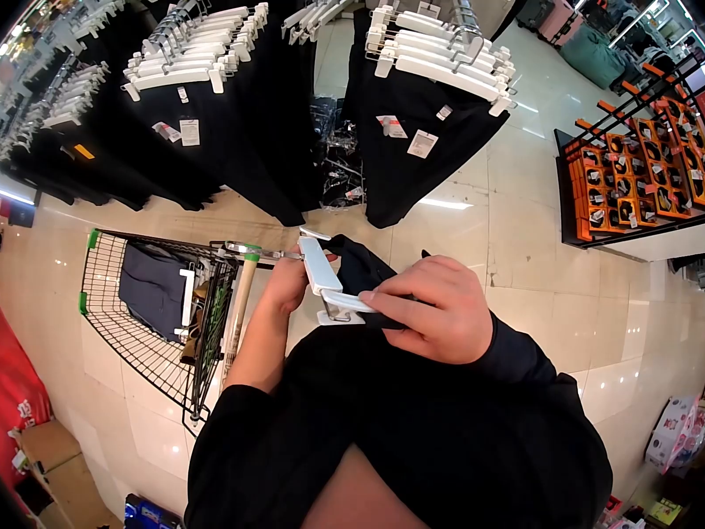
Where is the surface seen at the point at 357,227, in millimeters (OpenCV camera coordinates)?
(27, -204, 1515)

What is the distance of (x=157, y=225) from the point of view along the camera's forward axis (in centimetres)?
143.2

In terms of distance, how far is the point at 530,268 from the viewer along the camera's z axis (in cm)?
154.9

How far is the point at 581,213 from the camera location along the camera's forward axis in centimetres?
151.3

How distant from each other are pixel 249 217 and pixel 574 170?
2.426 meters

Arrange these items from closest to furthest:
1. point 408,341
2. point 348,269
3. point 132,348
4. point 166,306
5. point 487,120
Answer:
point 408,341 < point 348,269 < point 487,120 < point 132,348 < point 166,306

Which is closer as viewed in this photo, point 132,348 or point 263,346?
point 263,346

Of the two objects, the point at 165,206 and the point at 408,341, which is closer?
the point at 408,341

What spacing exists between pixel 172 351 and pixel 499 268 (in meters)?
1.809

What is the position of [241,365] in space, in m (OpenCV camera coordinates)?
(-0.177, 0.161, 0.388)

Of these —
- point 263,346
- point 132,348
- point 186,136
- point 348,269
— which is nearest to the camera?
point 348,269

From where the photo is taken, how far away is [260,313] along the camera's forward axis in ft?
1.340

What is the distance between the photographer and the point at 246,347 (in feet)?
1.303

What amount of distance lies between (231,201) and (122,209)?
939mm

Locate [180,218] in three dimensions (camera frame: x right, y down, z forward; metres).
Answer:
(-1.123, -0.293, 1.491)

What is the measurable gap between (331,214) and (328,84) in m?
1.041

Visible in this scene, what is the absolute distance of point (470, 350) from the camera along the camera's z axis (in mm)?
222

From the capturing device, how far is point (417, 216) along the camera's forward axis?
5.051ft

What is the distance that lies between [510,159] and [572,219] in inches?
26.99

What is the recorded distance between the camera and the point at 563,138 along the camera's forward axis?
5.313 feet

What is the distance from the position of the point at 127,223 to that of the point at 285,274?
1733 mm

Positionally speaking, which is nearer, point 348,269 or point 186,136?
point 348,269

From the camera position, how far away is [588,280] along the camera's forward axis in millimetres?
1522
